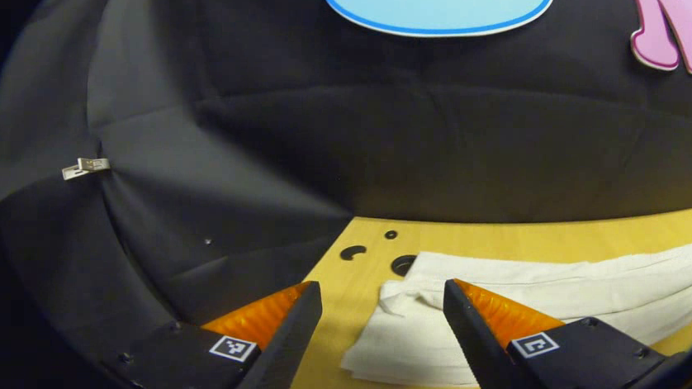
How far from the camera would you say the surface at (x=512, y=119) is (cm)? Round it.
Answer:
26 cm.
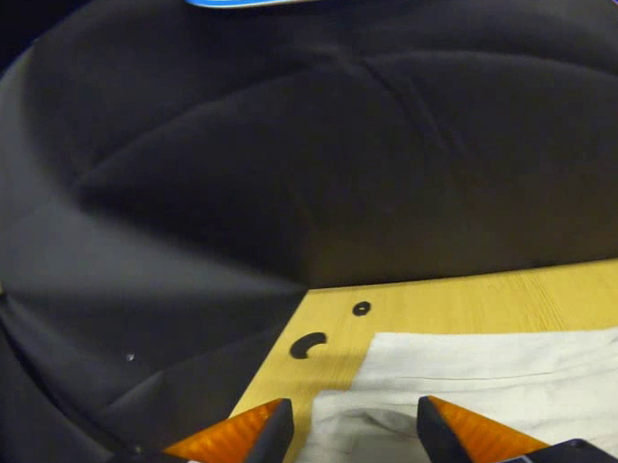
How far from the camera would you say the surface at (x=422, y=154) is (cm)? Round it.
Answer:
21 cm.
